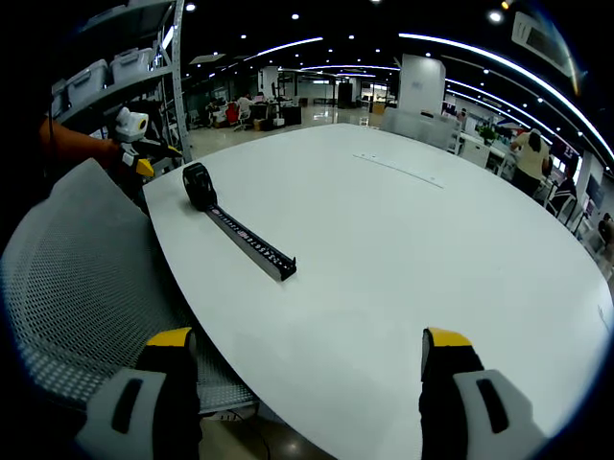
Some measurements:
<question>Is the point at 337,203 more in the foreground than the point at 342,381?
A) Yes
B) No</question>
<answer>B</answer>
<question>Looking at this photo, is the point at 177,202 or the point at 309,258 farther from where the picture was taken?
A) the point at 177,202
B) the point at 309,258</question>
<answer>A</answer>
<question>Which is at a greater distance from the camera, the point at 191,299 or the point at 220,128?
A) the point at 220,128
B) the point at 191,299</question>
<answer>A</answer>
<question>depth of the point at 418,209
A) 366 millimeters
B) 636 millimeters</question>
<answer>A</answer>
